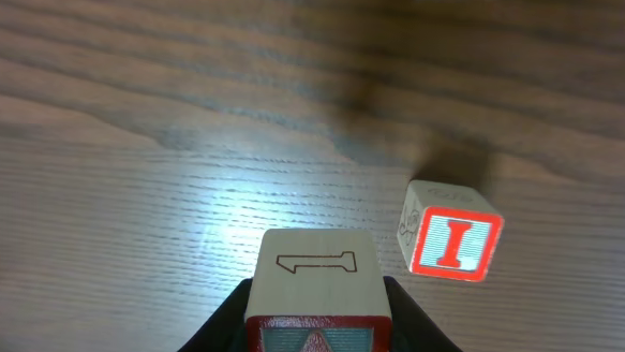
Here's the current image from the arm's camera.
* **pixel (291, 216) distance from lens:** 6.6 in
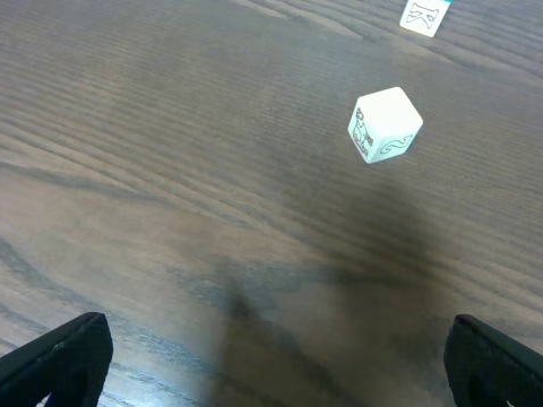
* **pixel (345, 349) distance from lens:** 7.1 in
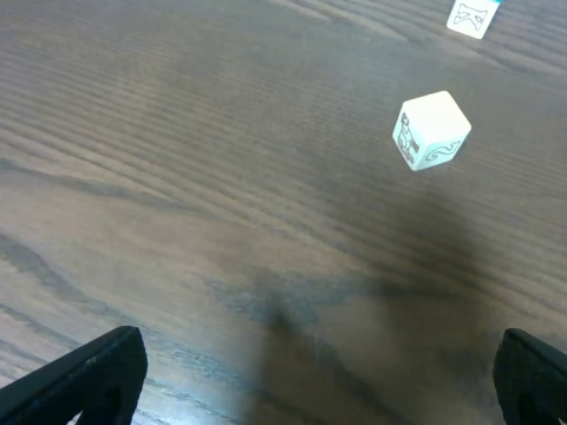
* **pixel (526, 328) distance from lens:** 7.2 in
